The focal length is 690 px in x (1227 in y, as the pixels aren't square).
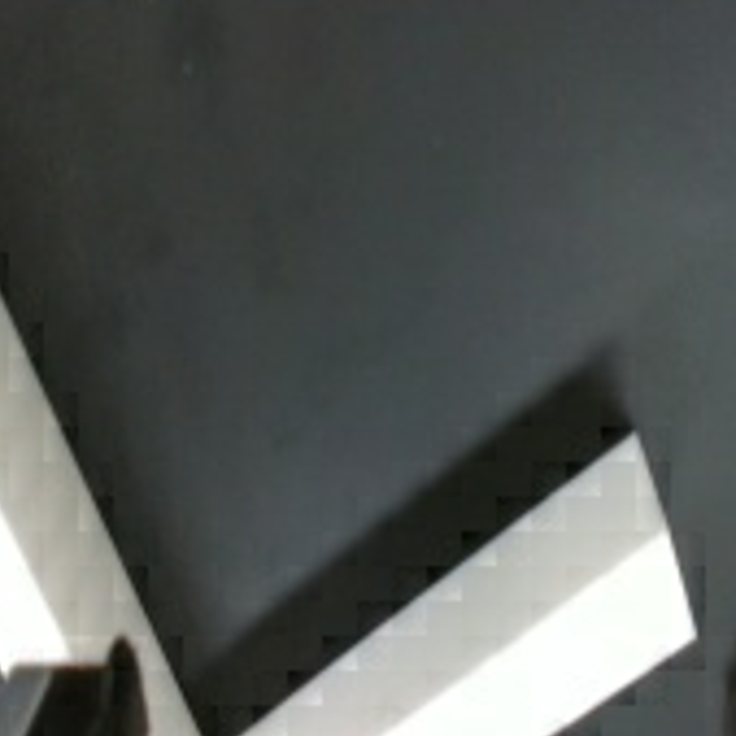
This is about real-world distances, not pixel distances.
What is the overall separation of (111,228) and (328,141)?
0.063m

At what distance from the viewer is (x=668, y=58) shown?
17.2 centimetres

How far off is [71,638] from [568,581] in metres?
0.136

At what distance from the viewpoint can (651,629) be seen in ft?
0.573

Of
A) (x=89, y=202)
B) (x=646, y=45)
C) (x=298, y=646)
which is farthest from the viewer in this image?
(x=298, y=646)

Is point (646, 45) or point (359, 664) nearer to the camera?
point (646, 45)

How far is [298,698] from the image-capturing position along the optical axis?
8.70 inches

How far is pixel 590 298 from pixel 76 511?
0.151 meters

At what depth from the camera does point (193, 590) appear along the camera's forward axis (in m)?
0.217

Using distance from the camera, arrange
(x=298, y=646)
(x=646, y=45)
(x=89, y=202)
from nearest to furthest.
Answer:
(x=646, y=45) → (x=89, y=202) → (x=298, y=646)

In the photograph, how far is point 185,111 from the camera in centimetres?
18.5

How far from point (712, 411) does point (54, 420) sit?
189mm

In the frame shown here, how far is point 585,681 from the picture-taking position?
0.181m

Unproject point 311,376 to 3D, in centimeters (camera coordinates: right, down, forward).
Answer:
(-1.6, 0.1, 20.1)

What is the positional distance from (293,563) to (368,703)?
33mm

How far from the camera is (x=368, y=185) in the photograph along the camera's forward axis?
0.611ft

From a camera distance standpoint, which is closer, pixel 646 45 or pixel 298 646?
pixel 646 45

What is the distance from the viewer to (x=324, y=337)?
7.78 inches

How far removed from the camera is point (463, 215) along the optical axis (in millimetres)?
186

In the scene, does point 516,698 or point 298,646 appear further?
point 298,646

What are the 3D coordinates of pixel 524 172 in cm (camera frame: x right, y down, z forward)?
(4.2, -3.0, 18.2)

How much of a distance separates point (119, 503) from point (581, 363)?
0.457ft

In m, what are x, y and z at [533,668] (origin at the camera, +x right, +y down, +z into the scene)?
(0.044, 0.045, 0.183)
